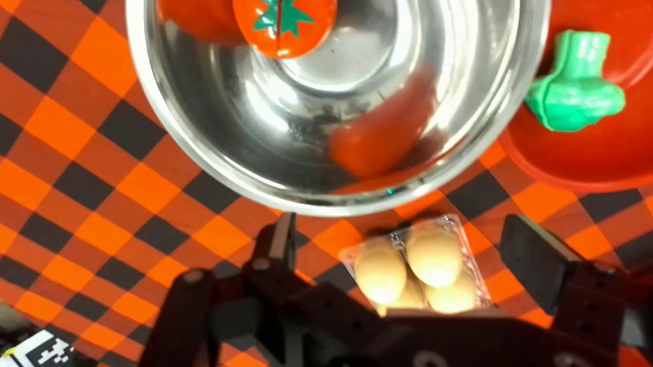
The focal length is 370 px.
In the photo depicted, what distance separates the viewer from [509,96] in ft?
0.633

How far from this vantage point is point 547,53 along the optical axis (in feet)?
0.817

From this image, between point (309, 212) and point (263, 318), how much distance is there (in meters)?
0.128

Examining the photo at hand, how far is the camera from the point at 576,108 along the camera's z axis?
22.3 centimetres

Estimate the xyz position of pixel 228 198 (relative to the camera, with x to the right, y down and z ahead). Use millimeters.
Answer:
(-87, 12, 332)

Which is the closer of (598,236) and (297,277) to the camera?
(297,277)

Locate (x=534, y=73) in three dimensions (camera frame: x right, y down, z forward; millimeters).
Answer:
(103, -55, 186)

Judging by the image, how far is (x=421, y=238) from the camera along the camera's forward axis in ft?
0.999

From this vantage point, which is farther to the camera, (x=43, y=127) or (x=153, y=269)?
(x=153, y=269)

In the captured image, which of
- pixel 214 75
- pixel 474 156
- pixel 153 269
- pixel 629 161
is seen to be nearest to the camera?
pixel 474 156

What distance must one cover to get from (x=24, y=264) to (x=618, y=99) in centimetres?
52.9

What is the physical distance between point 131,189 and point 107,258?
0.100 meters

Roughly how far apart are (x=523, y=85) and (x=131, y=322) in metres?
0.466

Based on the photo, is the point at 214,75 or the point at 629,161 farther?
the point at 629,161

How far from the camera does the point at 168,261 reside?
1.251 ft

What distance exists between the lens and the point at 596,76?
0.746 feet

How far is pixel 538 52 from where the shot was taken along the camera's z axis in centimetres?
17.9

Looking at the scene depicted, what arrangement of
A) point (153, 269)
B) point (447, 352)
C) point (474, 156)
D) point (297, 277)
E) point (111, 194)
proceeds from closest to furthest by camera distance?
point (447, 352)
point (297, 277)
point (474, 156)
point (111, 194)
point (153, 269)

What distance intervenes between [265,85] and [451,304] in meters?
0.230

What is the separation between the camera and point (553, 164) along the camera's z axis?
0.258 metres

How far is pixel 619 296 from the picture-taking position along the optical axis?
10.1cm

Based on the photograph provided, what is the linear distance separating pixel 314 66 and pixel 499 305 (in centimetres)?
32.6

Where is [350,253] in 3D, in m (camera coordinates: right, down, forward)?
(0.023, 0.068, 0.365)
